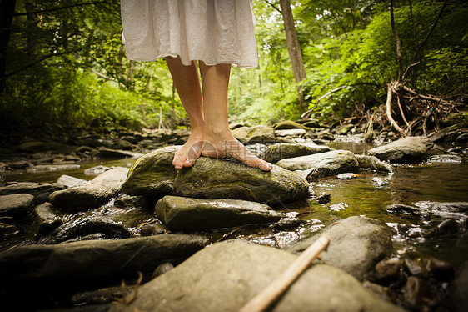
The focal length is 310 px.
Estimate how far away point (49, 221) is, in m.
0.954
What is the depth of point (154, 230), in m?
0.891
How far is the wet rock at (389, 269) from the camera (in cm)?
64.6
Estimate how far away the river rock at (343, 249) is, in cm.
72.8
